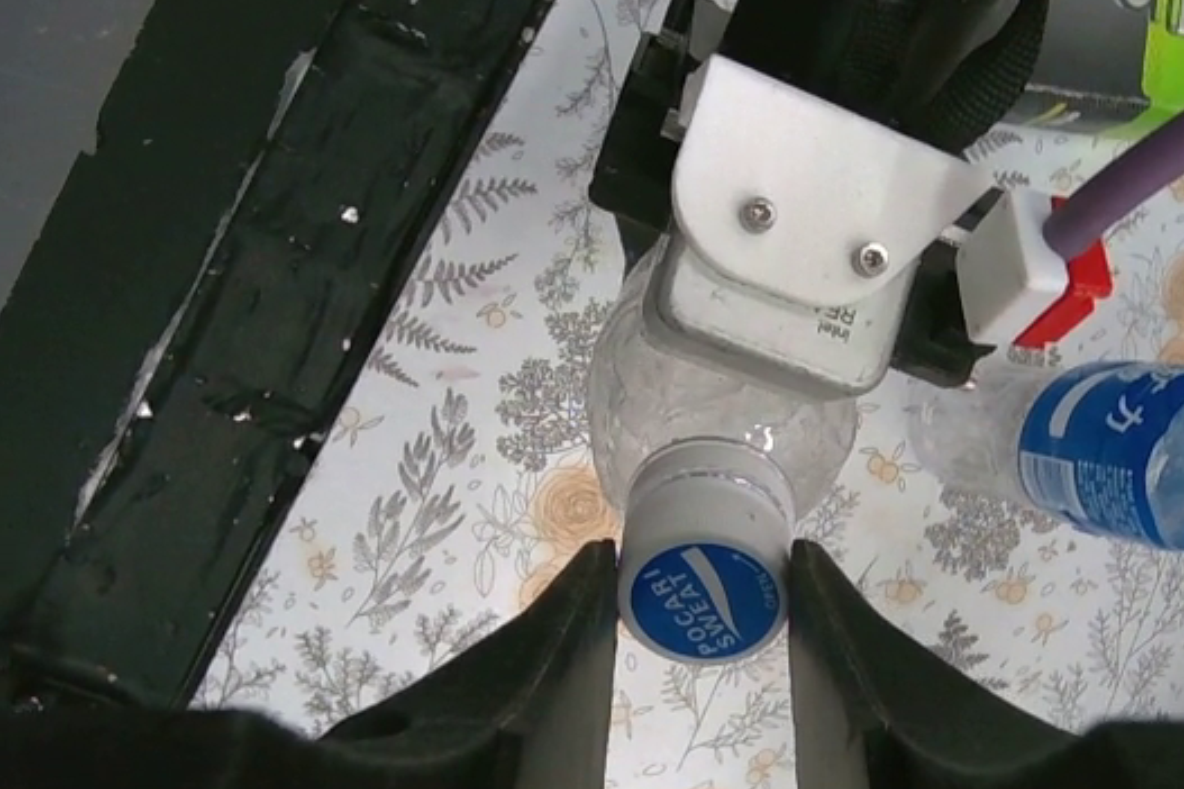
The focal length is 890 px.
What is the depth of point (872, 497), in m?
0.421
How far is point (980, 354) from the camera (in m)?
0.152
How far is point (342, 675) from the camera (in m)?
0.378
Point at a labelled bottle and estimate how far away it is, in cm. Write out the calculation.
Position in the image: (1162, 455)
Opposite edges: (1143, 540), (1165, 364)
Span in pixels = √((1165 − 1143)² + (540 − 364)²) = 177 px
Physical span ≈ 5.7 cm
Depth = focal length × physical span ÷ span in pixels = 890 × 5.7 ÷ 177 = 28.7 cm
